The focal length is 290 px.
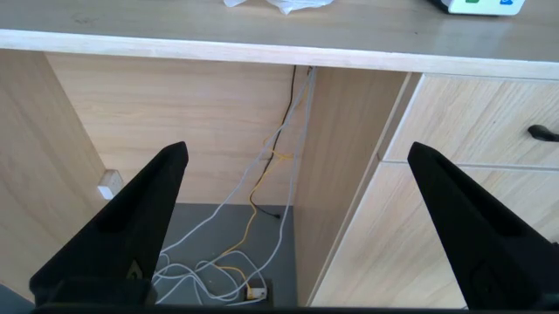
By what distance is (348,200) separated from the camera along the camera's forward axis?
504mm

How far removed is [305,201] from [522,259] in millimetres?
897

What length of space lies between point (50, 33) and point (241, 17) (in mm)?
175

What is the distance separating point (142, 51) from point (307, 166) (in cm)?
70.2

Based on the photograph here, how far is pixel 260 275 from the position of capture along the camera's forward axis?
1.10 metres

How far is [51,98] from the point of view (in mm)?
844

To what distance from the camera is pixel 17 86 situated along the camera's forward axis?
0.73 meters

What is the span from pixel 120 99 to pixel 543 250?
103.4 cm

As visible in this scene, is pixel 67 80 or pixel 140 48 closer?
pixel 140 48

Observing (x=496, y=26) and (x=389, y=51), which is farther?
(x=496, y=26)

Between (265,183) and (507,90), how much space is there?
95.3cm

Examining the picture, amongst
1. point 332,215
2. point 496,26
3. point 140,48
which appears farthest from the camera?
point 332,215

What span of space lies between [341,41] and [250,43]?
87 millimetres

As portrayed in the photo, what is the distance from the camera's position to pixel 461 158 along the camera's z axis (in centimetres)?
37.2

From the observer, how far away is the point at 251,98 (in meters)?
0.91

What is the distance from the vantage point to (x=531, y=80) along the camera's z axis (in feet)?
0.96

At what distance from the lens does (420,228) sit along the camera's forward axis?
49.9 centimetres

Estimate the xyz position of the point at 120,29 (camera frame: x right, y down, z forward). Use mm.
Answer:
(-152, -128, 277)

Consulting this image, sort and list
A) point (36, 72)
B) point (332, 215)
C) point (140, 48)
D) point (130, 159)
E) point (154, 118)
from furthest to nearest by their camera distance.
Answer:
point (130, 159) → point (154, 118) → point (36, 72) → point (332, 215) → point (140, 48)

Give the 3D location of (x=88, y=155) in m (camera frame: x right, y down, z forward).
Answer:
(-0.666, -0.029, 1.019)

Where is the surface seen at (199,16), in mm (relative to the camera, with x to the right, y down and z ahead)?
(-85, -158, 311)

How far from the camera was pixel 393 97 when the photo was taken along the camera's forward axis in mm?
338

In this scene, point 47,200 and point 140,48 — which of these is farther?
point 47,200
